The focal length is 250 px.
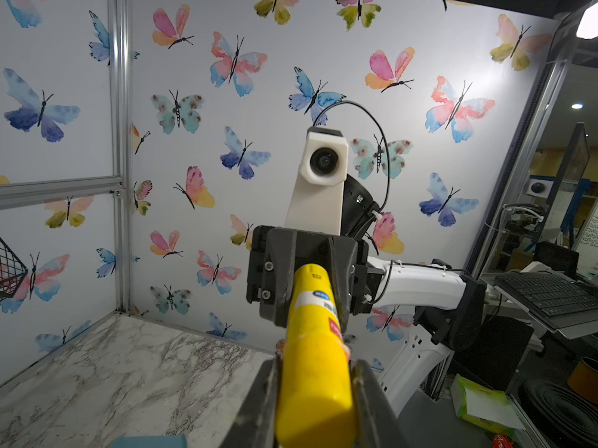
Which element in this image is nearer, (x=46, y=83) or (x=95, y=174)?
(x=46, y=83)

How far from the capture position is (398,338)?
29.43 inches

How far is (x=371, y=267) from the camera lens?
32.3 centimetres

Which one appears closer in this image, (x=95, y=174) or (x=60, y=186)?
(x=60, y=186)

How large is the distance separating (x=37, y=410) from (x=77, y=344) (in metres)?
0.18

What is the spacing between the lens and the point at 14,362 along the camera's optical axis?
0.58 meters

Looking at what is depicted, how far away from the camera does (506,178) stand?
23.49 inches

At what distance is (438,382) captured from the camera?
2.392 ft

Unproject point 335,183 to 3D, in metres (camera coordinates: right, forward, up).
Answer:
(0.029, 0.192, 0.029)

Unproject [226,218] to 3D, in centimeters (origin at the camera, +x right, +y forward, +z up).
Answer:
(-20.9, 74.3, 1.5)

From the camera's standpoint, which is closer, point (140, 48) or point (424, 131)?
point (424, 131)

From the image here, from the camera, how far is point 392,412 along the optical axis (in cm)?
6.6

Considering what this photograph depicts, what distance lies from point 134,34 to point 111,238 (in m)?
0.51

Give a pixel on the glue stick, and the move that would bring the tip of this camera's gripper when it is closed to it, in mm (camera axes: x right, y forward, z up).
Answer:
(314, 372), offset (1, -17, 9)

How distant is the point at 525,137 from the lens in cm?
56.0

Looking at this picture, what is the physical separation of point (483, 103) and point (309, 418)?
73.7cm

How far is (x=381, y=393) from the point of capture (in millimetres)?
73

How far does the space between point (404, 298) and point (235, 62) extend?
631mm
